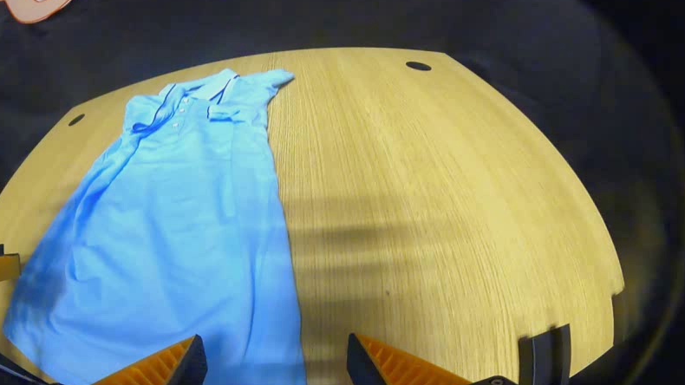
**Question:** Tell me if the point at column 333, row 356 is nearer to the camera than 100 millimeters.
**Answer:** No

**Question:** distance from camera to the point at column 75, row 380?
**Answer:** 92 millimeters

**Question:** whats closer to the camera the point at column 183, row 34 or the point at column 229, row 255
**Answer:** The point at column 229, row 255

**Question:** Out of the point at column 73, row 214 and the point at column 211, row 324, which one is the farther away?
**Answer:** The point at column 73, row 214

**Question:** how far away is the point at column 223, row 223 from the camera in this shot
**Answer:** 227 millimeters

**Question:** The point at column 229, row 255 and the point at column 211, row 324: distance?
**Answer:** 67 millimeters

